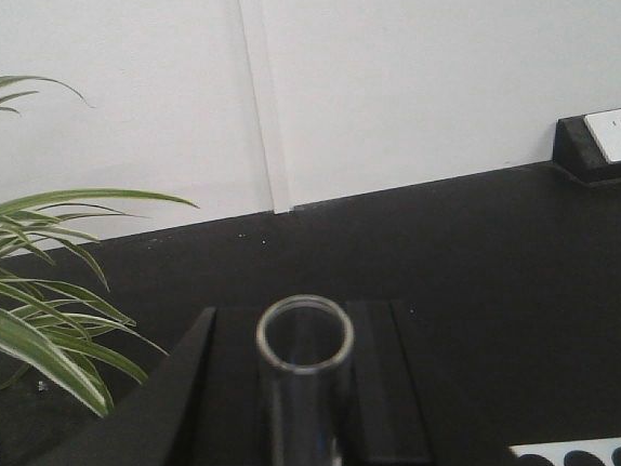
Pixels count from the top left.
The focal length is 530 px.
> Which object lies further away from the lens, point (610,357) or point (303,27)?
point (303,27)
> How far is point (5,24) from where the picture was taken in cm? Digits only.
63.2
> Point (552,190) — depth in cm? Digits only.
78.0
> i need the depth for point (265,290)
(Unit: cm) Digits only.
65.6
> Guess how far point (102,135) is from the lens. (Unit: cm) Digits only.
72.1
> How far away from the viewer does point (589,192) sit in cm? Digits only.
76.2
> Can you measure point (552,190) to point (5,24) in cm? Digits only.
75.3
